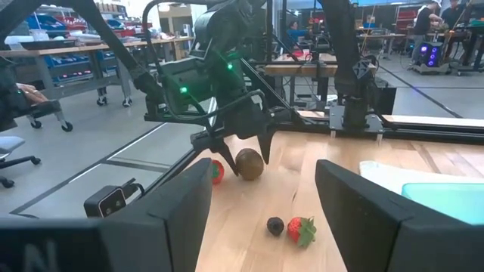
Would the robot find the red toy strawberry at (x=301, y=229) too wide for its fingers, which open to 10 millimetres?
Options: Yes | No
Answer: Yes
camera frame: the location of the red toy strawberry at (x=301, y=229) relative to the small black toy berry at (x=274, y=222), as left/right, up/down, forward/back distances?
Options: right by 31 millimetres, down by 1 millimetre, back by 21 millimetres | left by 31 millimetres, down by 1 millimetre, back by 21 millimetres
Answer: right by 31 millimetres, down by 1 millimetre, back by 21 millimetres
